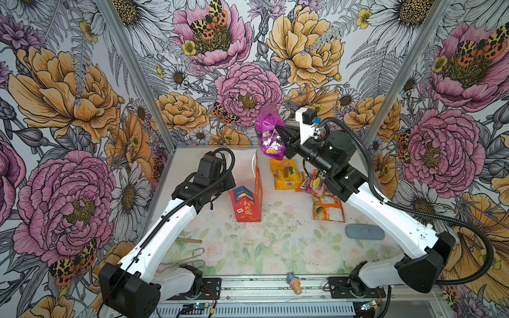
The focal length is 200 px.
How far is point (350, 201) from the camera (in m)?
0.51
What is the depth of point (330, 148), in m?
0.48
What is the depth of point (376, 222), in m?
0.48
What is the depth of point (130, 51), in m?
0.83
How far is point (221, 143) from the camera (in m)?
1.27
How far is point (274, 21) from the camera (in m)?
0.79
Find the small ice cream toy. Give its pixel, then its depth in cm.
(294, 282), 74.2 cm
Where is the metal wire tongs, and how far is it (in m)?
(178, 262), 0.814 m
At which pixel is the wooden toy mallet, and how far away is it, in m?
(179, 239), 0.871 m
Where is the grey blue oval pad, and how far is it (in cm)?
(350, 229), 89.6 cm
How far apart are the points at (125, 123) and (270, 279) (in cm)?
87.4
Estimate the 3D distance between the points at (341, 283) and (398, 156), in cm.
64.9
